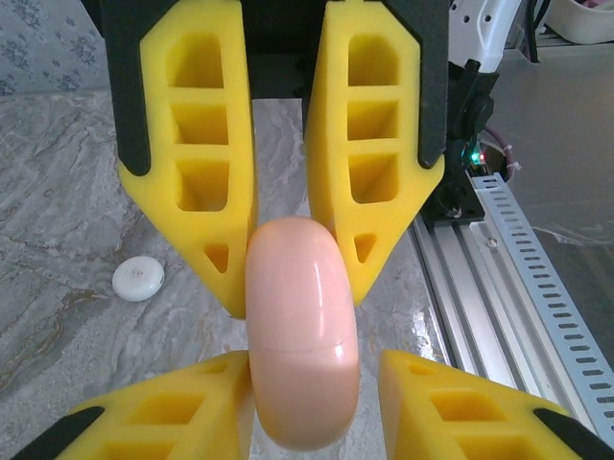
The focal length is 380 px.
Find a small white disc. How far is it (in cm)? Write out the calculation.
Pixel: (139, 277)
Edges: (112, 278), (163, 278)
Span in the image = 163 − 112 = 51 px
Physical span ≈ 5.0 cm
Distance from the camera = focal length × physical span / span in the image = 380 × 5.0 / 51 = 37.3 cm
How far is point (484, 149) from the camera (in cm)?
51.4
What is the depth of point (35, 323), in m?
0.365
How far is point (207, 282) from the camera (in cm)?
7.6
